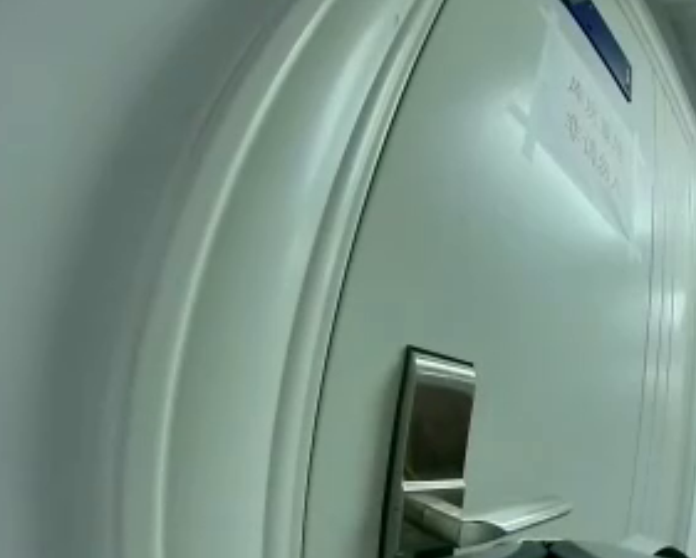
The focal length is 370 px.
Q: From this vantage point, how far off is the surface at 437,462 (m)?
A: 0.261 m
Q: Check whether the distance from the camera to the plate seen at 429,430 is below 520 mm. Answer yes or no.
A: yes
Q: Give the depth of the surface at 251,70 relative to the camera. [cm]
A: 22.7 cm
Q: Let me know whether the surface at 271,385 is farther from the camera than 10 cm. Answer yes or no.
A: yes
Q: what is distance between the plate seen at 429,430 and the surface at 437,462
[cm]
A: 2.7 cm
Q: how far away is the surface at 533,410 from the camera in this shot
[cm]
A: 34.4 cm
